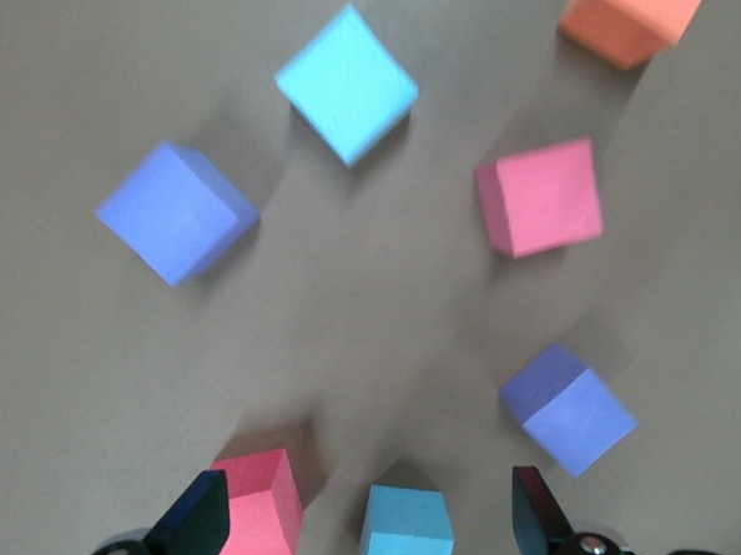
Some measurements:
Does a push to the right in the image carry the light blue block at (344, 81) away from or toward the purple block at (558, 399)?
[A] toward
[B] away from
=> A
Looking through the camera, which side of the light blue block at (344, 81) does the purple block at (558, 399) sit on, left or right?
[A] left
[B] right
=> B
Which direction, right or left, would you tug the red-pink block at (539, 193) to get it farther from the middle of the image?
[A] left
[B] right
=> B
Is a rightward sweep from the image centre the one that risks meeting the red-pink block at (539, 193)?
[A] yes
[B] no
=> A
